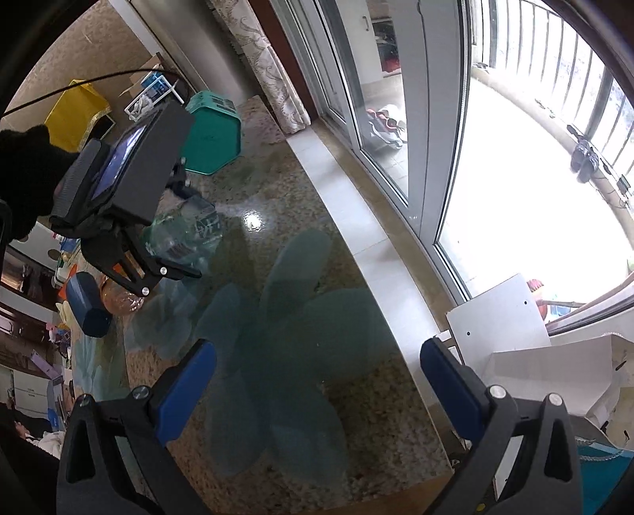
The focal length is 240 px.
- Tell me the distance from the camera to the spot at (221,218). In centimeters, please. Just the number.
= 26.6
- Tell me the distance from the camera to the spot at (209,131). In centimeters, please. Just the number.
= 25.0
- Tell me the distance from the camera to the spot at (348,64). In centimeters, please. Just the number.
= 68.0
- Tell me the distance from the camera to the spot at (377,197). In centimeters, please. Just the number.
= 110.9
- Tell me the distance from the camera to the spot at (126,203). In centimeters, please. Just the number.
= 10.3
